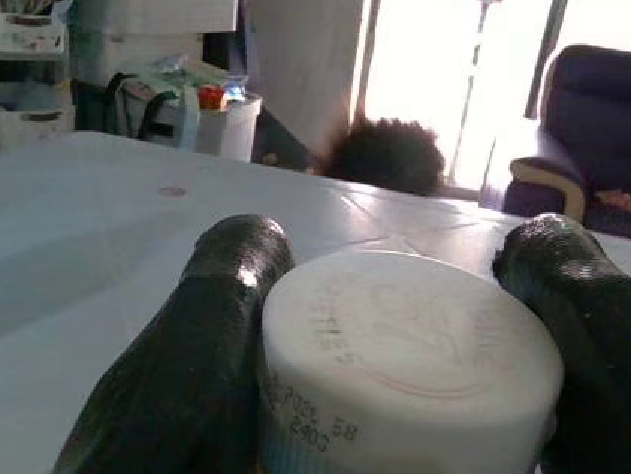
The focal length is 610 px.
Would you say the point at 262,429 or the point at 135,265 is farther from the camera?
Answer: The point at 135,265.
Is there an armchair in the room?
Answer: Yes, there is a dark purple armchair on the right side of the background.
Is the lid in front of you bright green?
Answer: No, it's white.
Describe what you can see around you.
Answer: Two black gripper fingers are on either side of a round white lid with printed markings, above a pale tabletop. Beyond the table there is a dark fuzzy shape, a dark purple armchair and a bright window or glass door. On the left, a white bin is piled with assorted items, next to some shelving.
